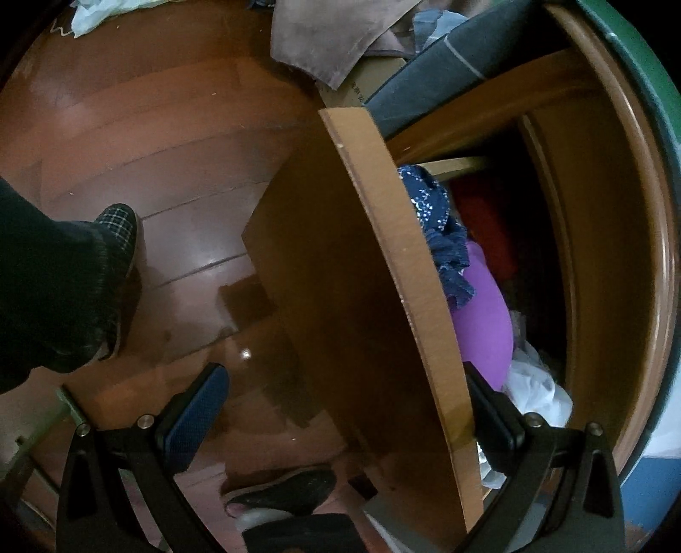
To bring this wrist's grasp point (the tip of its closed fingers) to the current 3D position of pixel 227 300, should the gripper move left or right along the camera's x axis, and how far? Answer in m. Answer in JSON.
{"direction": "left", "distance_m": 0.181}

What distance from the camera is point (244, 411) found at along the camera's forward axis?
1.338 ft

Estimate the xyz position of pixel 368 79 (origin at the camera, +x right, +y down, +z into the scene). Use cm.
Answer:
(5.7, -39.7, 38.0)

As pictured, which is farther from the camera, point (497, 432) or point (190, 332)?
point (190, 332)

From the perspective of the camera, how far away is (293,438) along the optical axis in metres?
0.45

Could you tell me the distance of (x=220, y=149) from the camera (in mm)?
393

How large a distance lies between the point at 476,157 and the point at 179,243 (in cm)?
42.0

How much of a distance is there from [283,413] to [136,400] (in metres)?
0.27

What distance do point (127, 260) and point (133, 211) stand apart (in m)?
0.08

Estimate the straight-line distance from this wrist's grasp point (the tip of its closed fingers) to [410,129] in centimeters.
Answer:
19.4

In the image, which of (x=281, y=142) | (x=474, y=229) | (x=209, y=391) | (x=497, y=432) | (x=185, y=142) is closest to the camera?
(x=497, y=432)

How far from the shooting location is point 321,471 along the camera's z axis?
43.9 centimetres

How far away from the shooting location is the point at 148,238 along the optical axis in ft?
1.10

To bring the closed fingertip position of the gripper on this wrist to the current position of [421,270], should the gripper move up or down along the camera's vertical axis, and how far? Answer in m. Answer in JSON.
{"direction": "up", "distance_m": 0.040}

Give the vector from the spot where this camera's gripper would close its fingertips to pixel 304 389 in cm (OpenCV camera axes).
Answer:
(-6.4, 15.4, 33.3)

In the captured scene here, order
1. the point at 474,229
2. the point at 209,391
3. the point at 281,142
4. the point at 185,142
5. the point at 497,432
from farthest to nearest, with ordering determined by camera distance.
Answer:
the point at 281,142
the point at 185,142
the point at 474,229
the point at 209,391
the point at 497,432

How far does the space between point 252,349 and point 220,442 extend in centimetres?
19.2

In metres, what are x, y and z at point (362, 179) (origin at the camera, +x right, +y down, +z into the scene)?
(0.006, -0.028, 0.063)

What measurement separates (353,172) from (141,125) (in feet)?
1.70

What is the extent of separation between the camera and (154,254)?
343 mm

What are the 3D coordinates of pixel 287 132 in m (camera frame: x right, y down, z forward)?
(-0.102, -0.314, 0.457)

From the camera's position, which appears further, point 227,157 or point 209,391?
point 227,157

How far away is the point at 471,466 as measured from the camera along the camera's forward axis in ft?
0.25

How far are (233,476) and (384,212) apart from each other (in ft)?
1.78

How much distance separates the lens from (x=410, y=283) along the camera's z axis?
6.7cm

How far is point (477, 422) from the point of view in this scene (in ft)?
0.25

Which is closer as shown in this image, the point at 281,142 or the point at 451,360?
the point at 451,360
